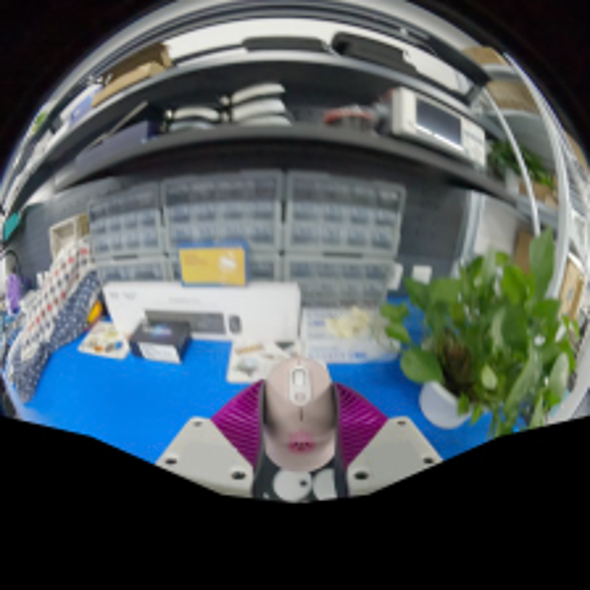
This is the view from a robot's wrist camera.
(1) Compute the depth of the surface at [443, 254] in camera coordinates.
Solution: It's about 28.3 inches away.
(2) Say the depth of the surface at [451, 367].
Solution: It's roughly 12.7 inches from the lens.
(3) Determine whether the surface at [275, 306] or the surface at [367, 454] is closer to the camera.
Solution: The closer one is the surface at [367, 454].
